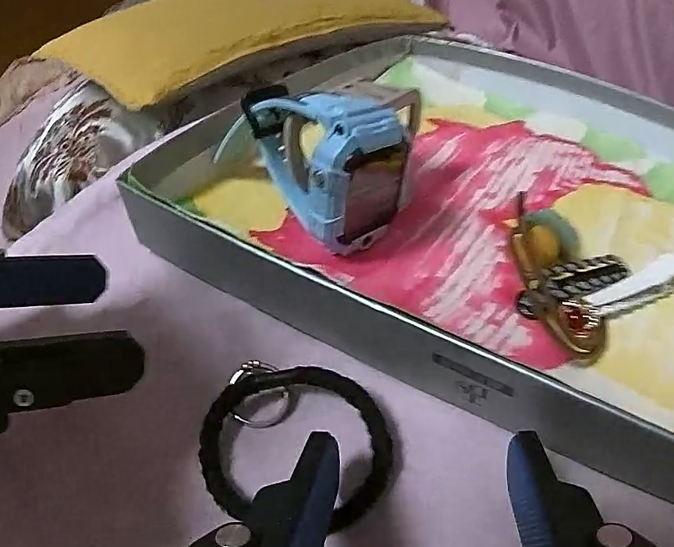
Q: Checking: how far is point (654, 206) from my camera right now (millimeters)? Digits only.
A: 207
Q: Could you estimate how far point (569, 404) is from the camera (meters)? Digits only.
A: 0.101
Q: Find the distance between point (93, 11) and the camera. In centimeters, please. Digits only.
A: 193.4
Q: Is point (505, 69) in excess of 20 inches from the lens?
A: no
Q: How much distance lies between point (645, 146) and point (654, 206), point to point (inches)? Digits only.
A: 3.1
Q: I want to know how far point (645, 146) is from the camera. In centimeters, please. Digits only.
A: 25.7
